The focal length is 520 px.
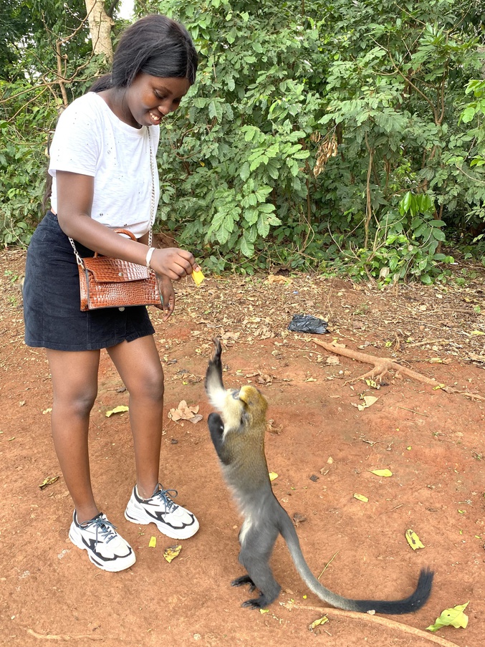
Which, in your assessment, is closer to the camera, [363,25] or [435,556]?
[435,556]

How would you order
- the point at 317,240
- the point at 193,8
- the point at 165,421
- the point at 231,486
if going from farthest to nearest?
the point at 317,240
the point at 193,8
the point at 165,421
the point at 231,486

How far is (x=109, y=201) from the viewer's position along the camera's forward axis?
203 cm

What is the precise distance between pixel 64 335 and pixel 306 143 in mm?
5075

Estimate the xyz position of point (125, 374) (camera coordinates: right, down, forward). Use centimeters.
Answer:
(-54, 23, 240)

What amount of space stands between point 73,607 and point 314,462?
1573 millimetres

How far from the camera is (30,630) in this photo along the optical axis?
2.12 metres

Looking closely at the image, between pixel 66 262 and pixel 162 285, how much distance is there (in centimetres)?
43

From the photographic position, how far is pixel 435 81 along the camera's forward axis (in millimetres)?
6309

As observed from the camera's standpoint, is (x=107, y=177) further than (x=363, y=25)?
No

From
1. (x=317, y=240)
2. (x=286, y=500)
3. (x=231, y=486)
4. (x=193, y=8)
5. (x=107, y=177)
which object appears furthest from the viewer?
(x=317, y=240)

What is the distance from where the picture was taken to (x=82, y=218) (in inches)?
74.4

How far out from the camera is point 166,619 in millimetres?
2170

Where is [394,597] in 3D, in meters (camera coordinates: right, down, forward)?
(0.68, 1.22, 2.32)

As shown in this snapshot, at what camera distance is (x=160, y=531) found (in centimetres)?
262

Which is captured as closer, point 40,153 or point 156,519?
point 156,519

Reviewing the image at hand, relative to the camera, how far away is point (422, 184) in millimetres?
6530

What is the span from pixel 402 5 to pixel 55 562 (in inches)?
257

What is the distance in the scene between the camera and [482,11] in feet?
20.8

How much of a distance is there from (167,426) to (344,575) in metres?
1.62

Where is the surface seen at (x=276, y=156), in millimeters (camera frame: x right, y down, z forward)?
(343, -1700, 5382)

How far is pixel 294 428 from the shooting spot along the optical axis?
11.5 feet

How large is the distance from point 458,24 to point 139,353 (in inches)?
247
